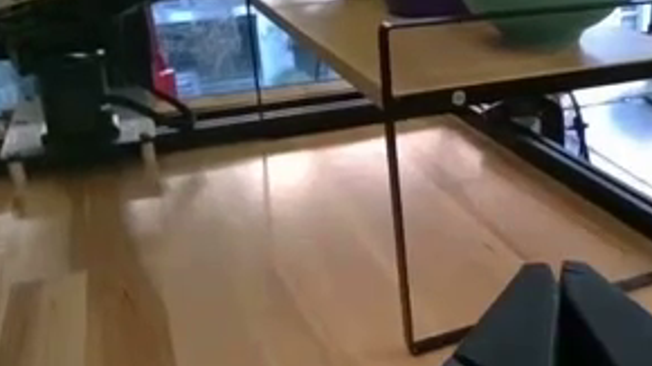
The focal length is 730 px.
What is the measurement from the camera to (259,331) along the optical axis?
443 millimetres

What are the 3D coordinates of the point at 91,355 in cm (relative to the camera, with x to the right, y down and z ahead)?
(-12.4, 9.4, 44.0)

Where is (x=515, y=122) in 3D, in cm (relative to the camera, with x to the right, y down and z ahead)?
(18.6, -6.0, 69.8)

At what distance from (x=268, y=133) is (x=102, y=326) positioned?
334 mm

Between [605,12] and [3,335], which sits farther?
[3,335]

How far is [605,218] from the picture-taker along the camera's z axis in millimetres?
524

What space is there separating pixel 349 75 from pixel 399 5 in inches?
6.02

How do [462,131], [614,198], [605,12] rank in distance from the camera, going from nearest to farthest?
[605,12] → [614,198] → [462,131]

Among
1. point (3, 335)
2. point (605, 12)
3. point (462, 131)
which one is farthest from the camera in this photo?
point (462, 131)

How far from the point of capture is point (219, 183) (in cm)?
66.3

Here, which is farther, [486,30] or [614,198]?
[614,198]

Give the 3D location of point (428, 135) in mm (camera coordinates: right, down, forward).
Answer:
(104, -48, 733)

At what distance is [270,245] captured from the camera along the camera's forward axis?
539 millimetres

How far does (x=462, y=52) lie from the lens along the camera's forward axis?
42.5 cm

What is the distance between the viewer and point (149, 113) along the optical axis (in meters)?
0.75

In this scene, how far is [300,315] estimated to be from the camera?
0.45 m

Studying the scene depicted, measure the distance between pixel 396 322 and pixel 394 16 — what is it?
24.1 centimetres

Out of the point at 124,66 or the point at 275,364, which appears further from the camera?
the point at 124,66

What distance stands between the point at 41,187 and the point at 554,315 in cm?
65.8

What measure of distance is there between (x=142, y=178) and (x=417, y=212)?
0.25m

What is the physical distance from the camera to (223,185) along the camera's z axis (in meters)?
0.66

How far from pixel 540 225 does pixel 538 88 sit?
0.18 metres

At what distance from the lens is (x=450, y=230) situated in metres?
0.54
